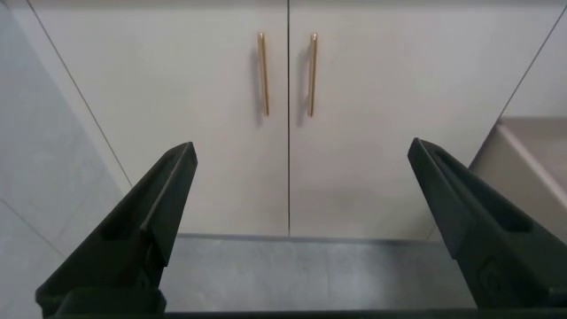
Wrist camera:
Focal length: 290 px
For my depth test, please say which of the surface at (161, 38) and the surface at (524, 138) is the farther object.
the surface at (524, 138)
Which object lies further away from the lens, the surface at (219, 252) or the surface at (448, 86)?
the surface at (219, 252)
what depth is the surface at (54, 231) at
542 mm
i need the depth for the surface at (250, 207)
758 mm
